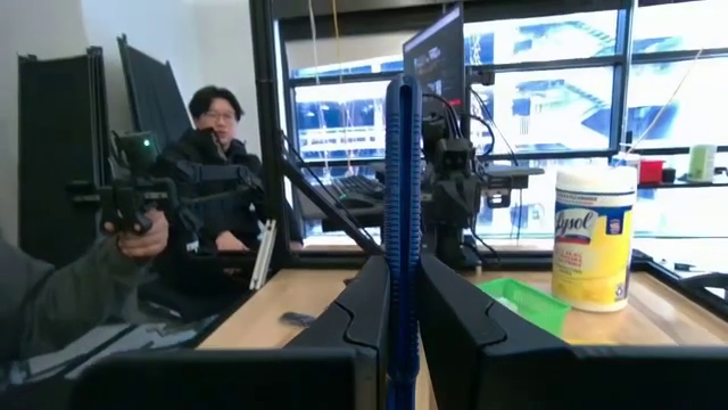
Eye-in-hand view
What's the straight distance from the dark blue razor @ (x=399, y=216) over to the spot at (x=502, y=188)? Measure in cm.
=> ~53.7 cm
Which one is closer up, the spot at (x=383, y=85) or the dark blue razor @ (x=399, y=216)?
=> The dark blue razor @ (x=399, y=216) is closer to the camera.
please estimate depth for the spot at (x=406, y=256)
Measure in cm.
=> About 10.0 cm from the camera.
